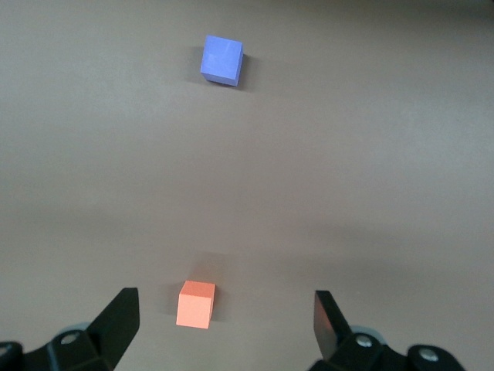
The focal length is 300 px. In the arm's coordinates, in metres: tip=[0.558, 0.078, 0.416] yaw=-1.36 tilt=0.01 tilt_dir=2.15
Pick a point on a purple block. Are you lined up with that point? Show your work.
Purple block: at (222, 59)
Spot straight below the gripper: (244, 191)
Gap right in the picture ≈ -0.031 m
Gap up in the picture ≈ 0.229 m
Picture right, in the arm's axes = (cos(yaw), sin(yaw)) = (cos(-1.36), sin(-1.36)) = (0.209, -0.978)
Picture up, in the arm's axes = (-sin(yaw), cos(yaw)) = (0.978, 0.209)
Move = gap right × picture right + gap up × picture up = -0.031 × (0.209, -0.978) + 0.229 × (0.978, 0.209) = (0.217, 0.078) m
Goal = tip + move = (0.558, 0.078) + (0.217, 0.078) = (0.775, 0.156) m
Distance to move = √(0.217² + 0.078²) = 0.231 m
Lined up (within 0.02 m)? 0.231 ≥ 0.02, so no
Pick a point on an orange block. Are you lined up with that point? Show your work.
Orange block: at (195, 304)
Spot straight below the gripper: (244, 191)
Gap right in the picture ≈ -0.095 m
Gap up in the picture ≈ -0.205 m
Picture right, in the arm's axes = (cos(yaw), sin(yaw)) = (cos(-1.36), sin(-1.36)) = (0.209, -0.978)
Picture up, in the arm's axes = (-sin(yaw), cos(yaw)) = (0.978, 0.209)
Move = gap right × picture right + gap up × picture up = -0.095 × (0.209, -0.978) + (-0.205) × (0.978, 0.209) = (-0.220, 0.050) m
Goal = tip + move = (0.558, 0.078) + (-0.220, 0.050) = (0.338, 0.128) m
Distance to move = √((-0.220)² + 0.050²) = 0.226 m
Lined up (within 0.02 m)? 0.226 ≥ 0.02, so no
